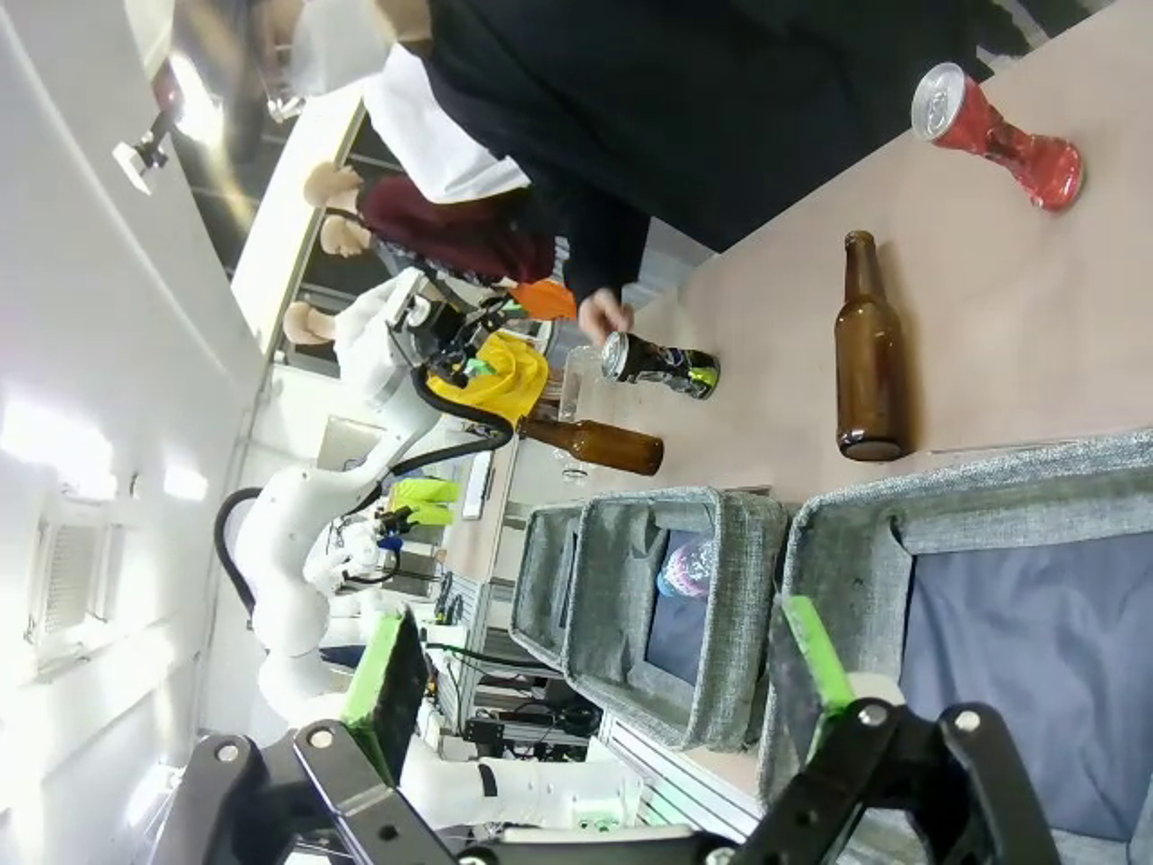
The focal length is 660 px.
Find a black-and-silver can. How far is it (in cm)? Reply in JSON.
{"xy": [631, 359], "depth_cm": 72.5}
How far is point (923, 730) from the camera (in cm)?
9.6
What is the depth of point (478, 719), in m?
2.285
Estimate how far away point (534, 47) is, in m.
0.562
